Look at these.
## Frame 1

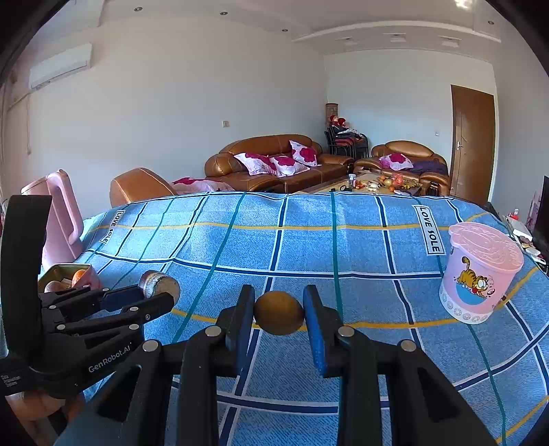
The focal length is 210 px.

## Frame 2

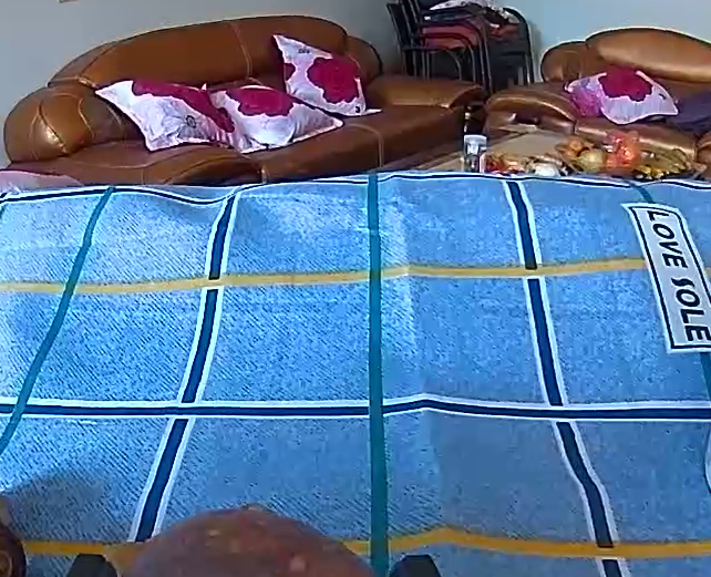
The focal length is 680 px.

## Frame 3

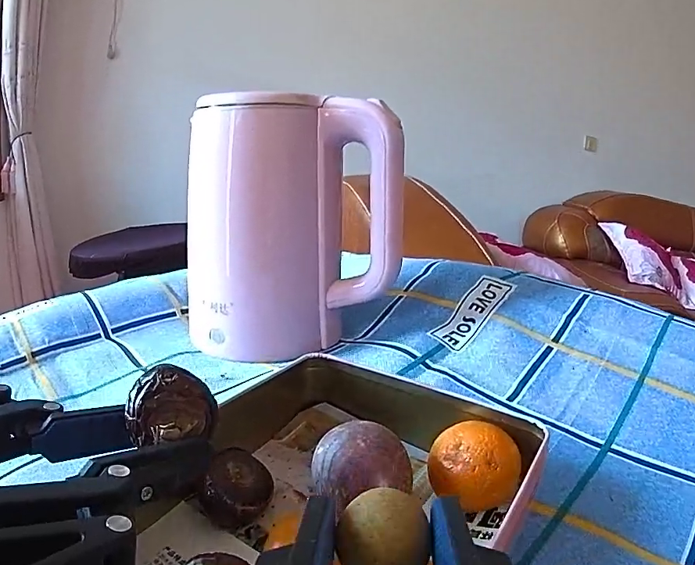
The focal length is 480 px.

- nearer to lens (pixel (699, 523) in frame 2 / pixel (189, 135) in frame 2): pixel (699, 523) in frame 2
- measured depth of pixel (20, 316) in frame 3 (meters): 0.39
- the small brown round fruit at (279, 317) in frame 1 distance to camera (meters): 0.11
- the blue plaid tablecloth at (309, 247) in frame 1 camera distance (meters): 0.28
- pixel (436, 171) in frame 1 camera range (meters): 2.30
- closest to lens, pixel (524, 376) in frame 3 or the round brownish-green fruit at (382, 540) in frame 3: round brownish-green fruit at (382, 540) in frame 3
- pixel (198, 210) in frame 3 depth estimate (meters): 0.38
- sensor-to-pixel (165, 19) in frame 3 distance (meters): 1.92
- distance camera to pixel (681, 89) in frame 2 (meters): 3.03
